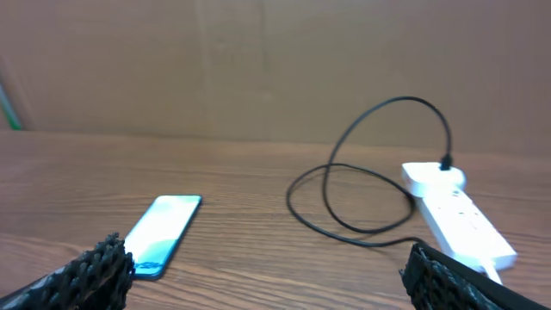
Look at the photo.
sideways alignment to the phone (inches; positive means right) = -6.1
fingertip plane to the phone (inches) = 8.5
